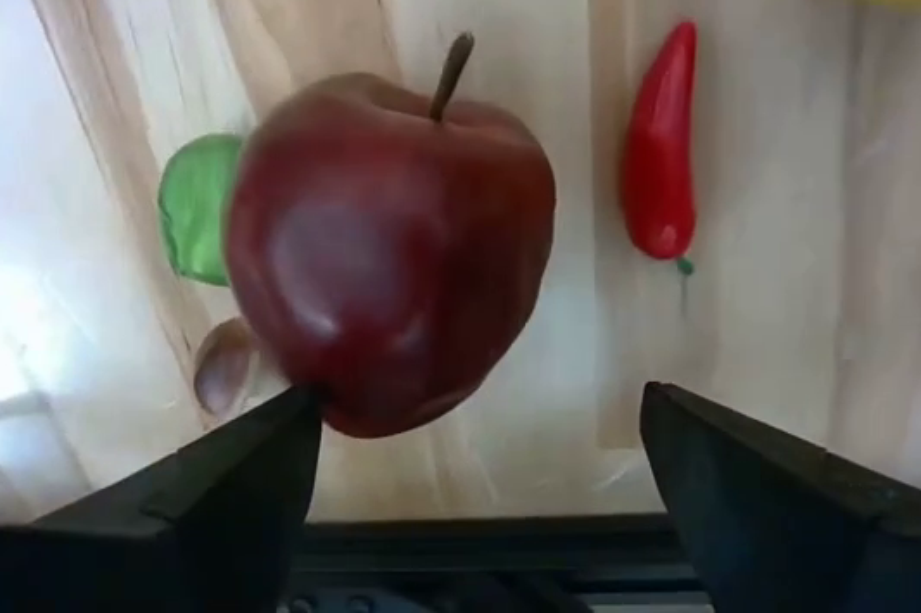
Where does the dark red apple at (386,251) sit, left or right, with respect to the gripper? left
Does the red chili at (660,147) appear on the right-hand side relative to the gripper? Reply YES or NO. YES
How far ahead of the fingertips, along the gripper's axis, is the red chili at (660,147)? around 1.4 inches
